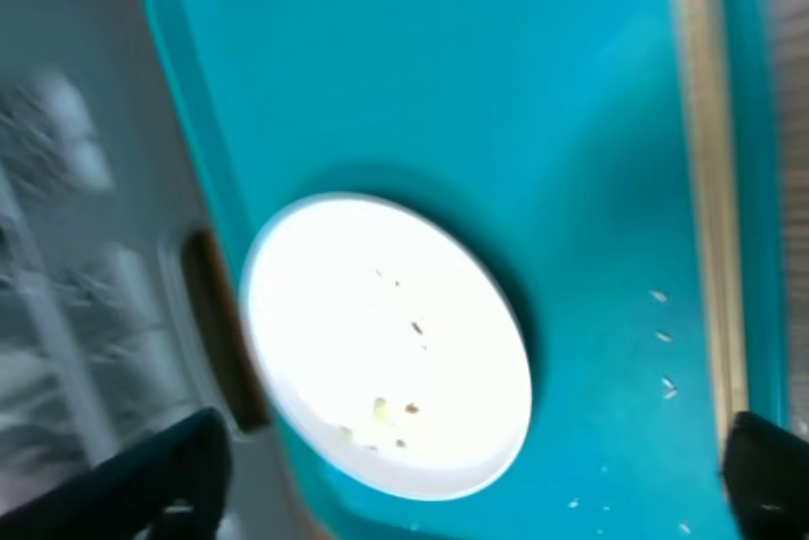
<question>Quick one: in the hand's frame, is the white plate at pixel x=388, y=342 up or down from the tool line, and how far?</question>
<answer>0.113 m down.</answer>
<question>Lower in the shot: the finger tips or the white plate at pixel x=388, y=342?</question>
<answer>The finger tips.</answer>
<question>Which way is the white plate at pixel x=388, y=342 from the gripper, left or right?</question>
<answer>Left.</answer>
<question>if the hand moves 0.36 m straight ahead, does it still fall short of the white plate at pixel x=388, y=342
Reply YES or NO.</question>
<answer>NO.</answer>
